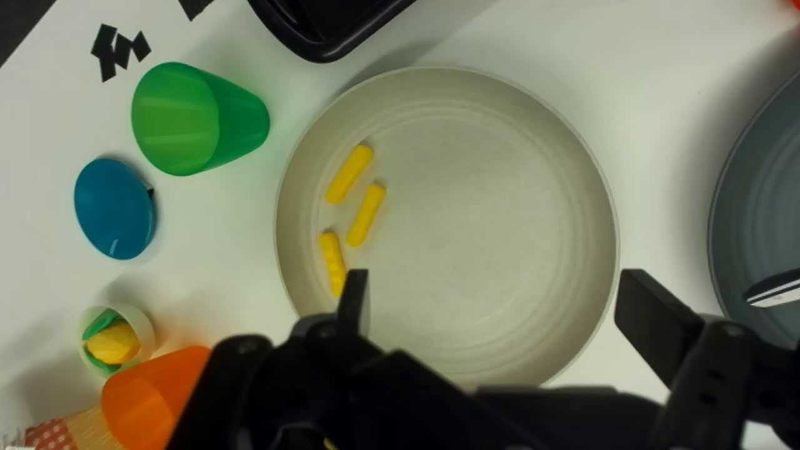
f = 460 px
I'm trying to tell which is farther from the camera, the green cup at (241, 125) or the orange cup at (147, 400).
the orange cup
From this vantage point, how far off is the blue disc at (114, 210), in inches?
about 17.3in
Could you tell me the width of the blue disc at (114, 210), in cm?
about 9.9cm
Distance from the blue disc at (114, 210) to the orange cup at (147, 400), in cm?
about 18.1cm
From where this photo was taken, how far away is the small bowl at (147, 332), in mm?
about 437mm
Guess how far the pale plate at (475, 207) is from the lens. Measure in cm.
about 33.9cm
